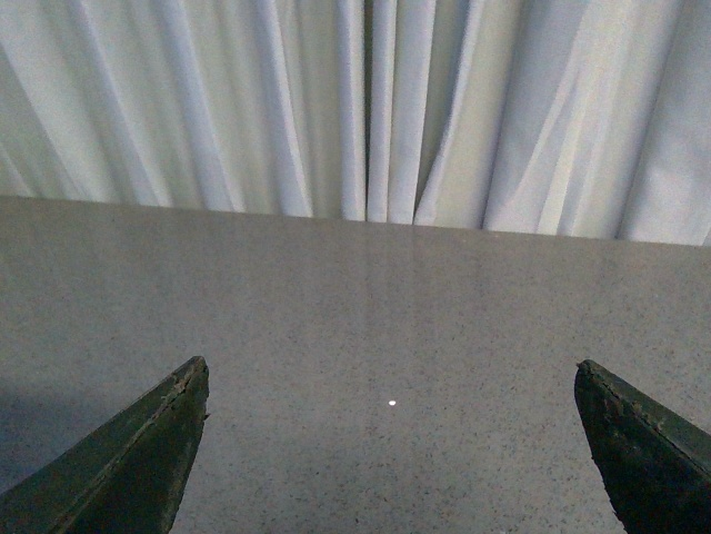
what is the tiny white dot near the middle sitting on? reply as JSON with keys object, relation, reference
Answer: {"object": "tiny white dot", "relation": "on", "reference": "speckled tabletop"}
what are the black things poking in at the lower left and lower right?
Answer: gripper fingers
How far is the bare speckled tabletop located at (367, 324) from me, looking through this camera?
Answer: 48.1 centimetres
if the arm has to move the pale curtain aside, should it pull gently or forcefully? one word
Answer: gently
Report the depth value at the point at (247, 233).
Answer: 68.5 centimetres
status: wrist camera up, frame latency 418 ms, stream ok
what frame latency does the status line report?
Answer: 418 ms
